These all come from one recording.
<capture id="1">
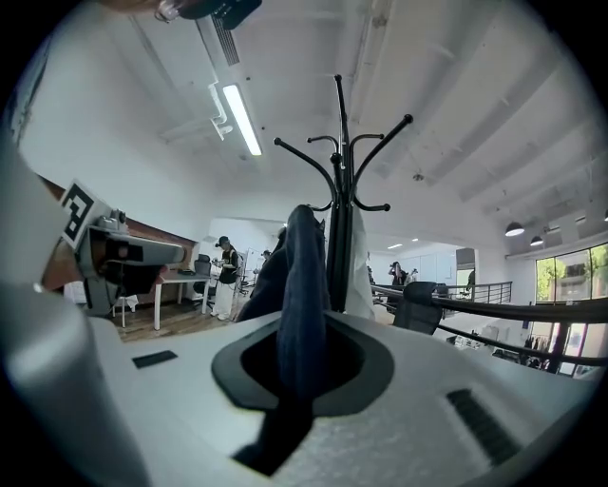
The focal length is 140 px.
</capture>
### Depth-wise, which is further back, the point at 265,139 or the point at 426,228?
the point at 426,228

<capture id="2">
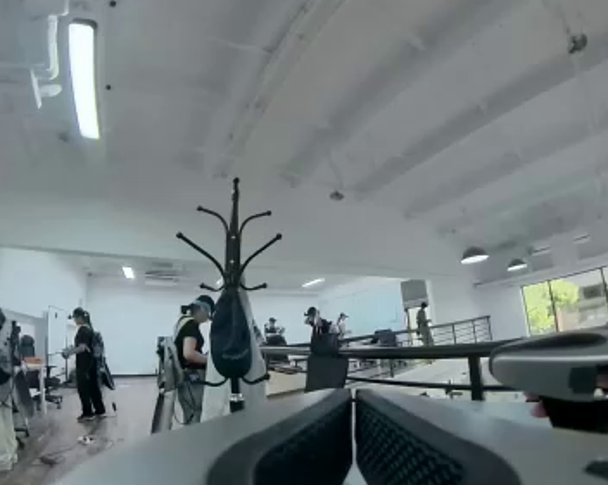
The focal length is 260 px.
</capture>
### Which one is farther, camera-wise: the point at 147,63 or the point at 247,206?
the point at 247,206

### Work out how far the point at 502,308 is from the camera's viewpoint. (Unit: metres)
5.50 m

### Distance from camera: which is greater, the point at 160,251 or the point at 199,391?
the point at 160,251

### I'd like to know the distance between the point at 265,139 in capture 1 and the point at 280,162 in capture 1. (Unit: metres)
0.69 m

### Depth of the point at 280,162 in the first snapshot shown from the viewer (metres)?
3.02 m

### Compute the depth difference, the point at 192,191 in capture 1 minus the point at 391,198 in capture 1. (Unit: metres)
-0.64 m

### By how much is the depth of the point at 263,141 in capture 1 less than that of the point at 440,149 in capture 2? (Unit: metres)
0.90 m

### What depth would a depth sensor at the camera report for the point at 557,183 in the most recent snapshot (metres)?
3.58 m

